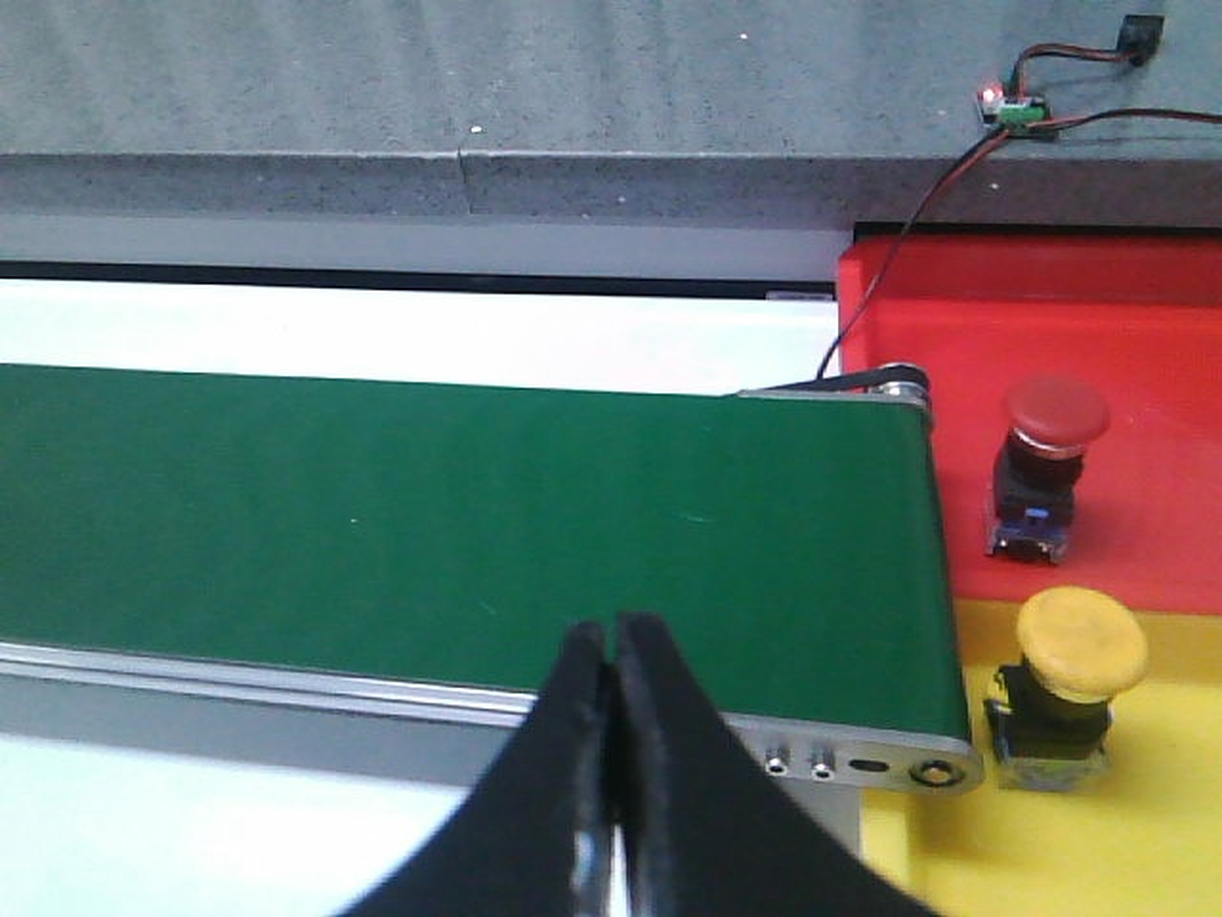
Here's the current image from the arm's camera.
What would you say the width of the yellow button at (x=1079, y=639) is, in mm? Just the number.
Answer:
37
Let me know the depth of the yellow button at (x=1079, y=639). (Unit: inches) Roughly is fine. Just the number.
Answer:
12
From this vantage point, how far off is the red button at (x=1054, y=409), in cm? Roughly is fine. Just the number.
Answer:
37
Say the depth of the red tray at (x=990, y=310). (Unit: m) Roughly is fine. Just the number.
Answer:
0.53
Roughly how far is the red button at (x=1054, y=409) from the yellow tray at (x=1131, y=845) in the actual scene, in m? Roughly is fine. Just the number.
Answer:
0.16
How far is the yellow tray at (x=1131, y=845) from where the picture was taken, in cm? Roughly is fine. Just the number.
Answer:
32
